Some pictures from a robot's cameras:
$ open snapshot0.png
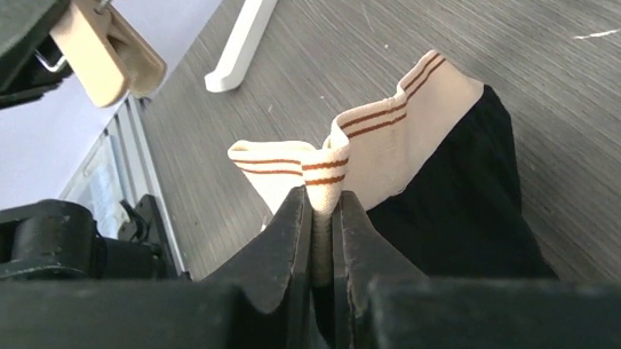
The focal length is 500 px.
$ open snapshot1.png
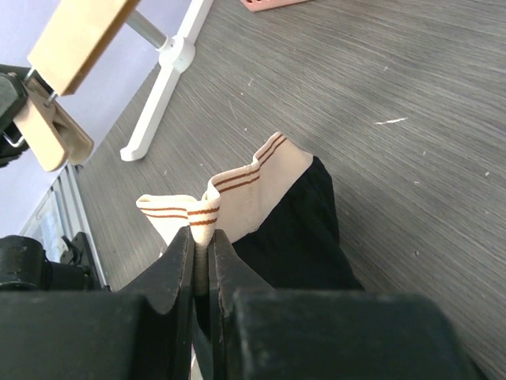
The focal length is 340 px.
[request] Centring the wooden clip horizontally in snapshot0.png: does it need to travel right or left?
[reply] Right.
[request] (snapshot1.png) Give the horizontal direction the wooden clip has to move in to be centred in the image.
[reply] Right.
